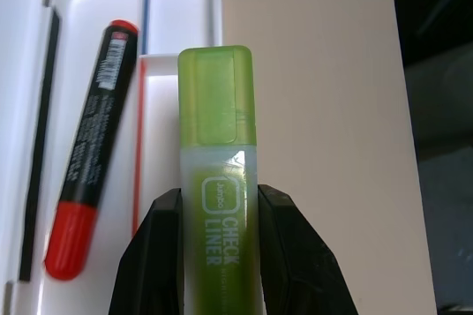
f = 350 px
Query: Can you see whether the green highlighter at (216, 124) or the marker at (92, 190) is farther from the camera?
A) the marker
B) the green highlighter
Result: A
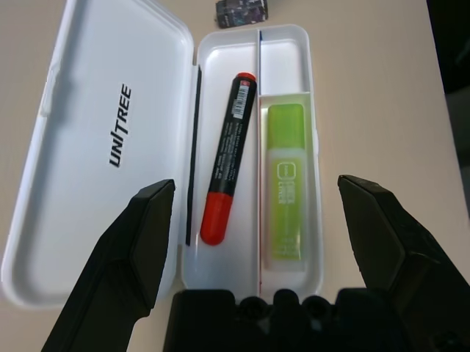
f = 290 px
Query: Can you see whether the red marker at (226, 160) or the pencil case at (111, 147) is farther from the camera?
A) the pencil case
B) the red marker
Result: B
